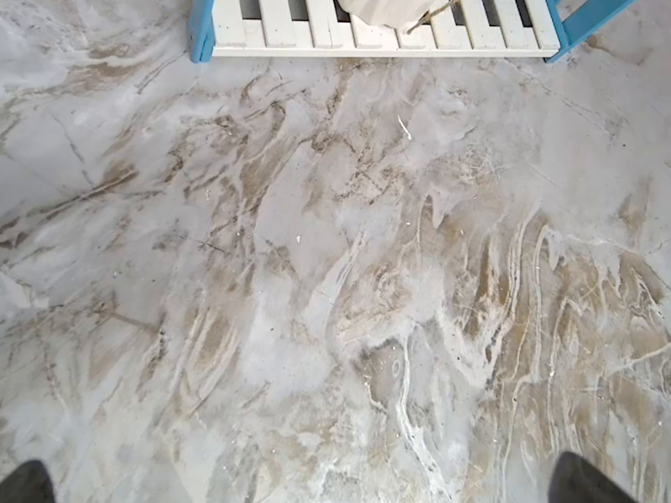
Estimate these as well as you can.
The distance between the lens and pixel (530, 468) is thirty-two centimetres.
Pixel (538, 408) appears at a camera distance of thirty-three centimetres.
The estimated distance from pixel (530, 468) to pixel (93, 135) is thirty-one centimetres.
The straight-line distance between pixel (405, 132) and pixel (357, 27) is seven centimetres.
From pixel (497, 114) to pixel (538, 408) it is nineteen centimetres.
